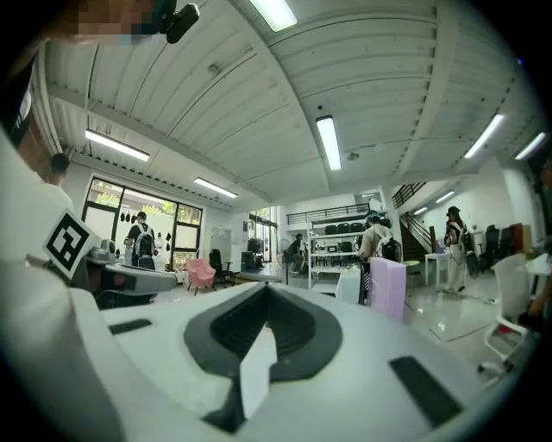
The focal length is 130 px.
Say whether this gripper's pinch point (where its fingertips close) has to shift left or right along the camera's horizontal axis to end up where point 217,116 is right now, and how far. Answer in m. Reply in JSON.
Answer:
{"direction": "left", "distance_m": 0.697}

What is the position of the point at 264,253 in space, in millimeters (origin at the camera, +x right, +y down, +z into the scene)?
(-210, 1573, 6212)

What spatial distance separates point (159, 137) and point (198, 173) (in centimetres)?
136.5

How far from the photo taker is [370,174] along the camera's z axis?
108.43 inches

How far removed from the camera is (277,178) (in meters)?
3.169

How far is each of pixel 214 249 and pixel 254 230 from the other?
7.217 ft

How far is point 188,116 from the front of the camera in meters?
1.365

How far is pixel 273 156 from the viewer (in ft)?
7.786

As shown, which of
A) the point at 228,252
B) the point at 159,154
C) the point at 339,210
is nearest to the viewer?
the point at 159,154

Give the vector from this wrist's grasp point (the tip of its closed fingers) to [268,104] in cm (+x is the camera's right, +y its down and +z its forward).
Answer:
(0.8, -153.3, 121.6)

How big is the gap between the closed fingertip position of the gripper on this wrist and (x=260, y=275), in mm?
4355

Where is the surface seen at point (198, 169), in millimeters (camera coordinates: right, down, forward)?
(-1602, -1180, 2676)

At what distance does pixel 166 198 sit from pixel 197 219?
4.165 feet

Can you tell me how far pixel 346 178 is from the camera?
9.964 feet

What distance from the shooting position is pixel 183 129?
5.076 ft

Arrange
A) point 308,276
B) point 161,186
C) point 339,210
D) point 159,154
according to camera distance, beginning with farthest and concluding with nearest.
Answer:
point 339,210
point 308,276
point 161,186
point 159,154

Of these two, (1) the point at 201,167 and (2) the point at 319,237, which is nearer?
(1) the point at 201,167

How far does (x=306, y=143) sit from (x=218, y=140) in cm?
149.1

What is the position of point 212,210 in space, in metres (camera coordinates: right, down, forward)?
(-2.051, -0.395, 4.553)

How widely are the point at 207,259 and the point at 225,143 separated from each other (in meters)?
3.394

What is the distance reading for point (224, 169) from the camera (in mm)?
2734

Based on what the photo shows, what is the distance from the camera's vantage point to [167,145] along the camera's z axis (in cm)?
163.9

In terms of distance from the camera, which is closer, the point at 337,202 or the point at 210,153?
the point at 210,153

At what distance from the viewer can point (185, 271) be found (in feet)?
11.278

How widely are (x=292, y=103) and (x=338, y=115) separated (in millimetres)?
754

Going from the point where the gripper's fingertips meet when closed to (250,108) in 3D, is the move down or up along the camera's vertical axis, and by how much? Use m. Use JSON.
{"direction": "up", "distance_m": 1.516}

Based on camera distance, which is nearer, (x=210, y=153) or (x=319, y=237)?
(x=210, y=153)
